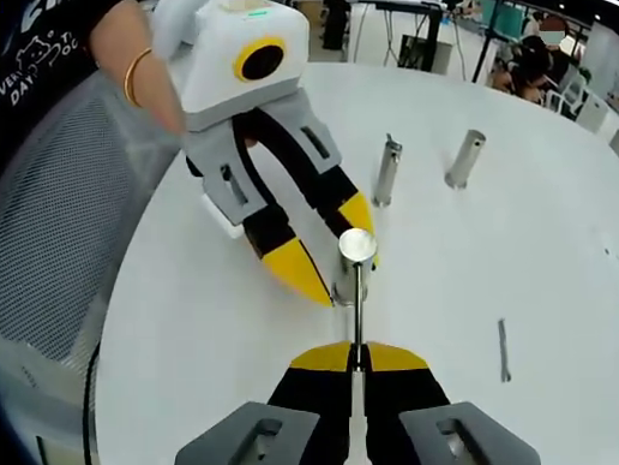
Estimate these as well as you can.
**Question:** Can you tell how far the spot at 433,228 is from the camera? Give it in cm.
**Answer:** ~20.3 cm

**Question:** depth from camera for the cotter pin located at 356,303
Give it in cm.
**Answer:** ~12.5 cm

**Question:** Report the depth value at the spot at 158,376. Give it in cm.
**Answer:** ~14.3 cm

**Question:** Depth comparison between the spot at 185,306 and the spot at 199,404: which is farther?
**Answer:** the spot at 185,306

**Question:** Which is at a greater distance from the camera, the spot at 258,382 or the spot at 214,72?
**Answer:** the spot at 258,382

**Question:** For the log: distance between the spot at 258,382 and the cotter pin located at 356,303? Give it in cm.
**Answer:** ~8.7 cm

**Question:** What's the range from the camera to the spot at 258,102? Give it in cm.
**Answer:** ~13.4 cm

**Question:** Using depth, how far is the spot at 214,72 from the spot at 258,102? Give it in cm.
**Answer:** ~4.5 cm

